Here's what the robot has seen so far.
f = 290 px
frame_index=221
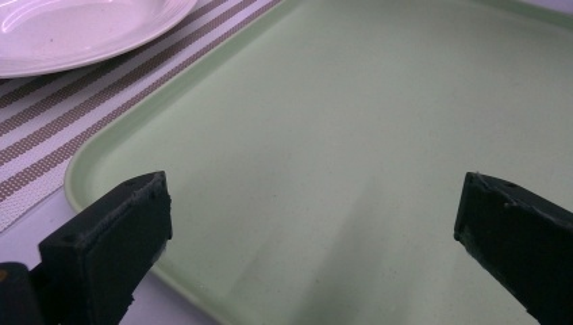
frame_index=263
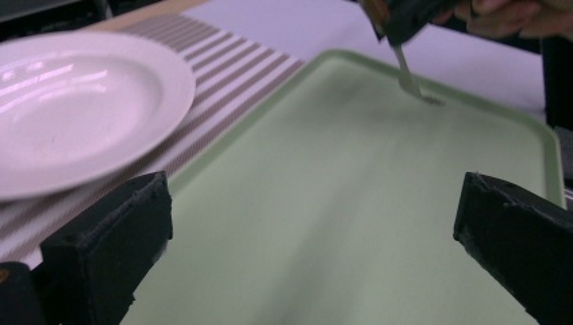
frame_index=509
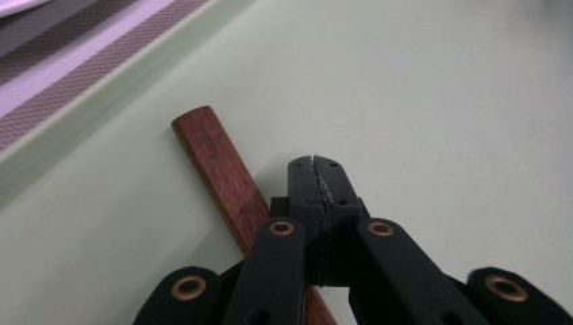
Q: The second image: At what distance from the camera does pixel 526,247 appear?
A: ~6.6 cm.
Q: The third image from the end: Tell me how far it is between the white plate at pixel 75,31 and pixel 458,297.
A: ~30.8 cm.
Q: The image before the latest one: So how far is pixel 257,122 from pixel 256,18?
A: ~24.9 cm.
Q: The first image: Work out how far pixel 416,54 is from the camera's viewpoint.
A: ~24.4 cm.
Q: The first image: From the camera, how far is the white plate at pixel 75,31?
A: ~22.7 cm.
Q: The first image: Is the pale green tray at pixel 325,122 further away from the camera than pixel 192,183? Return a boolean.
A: True
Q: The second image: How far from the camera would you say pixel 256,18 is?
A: ~44.7 cm.
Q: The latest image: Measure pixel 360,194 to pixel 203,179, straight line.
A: ~6.1 cm.
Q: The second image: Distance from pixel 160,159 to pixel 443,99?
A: ~31.1 cm.
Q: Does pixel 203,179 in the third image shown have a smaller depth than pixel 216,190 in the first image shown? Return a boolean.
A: True
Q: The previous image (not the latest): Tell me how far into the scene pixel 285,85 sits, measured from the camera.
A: ~31.1 cm.
